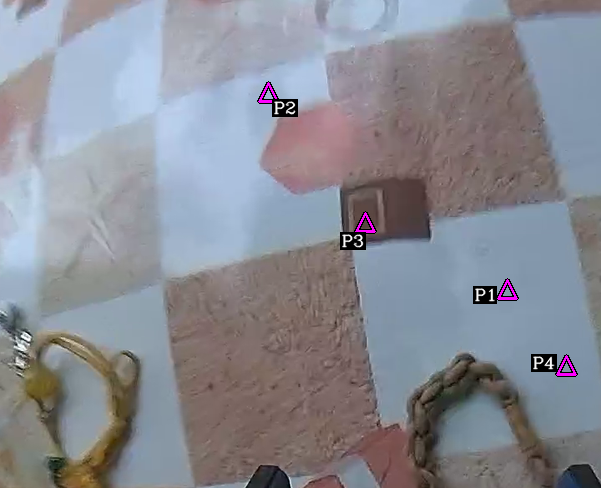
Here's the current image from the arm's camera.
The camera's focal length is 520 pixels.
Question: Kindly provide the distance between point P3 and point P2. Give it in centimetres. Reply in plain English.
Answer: Going straight from point P3 to point P2 covers 6.0 centimeters.

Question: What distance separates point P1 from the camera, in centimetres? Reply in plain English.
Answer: In this image, the depth of point P1 is roughly 13.2 centimeters.

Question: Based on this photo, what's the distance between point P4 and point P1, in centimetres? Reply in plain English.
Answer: Point P1 lies at a distance from point P4 of about 2.7 centimeters.

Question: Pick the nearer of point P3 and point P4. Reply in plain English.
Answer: In the comparison between point P3 and point P4, the closer to the camera is point P4.

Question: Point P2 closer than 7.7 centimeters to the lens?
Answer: Nope.

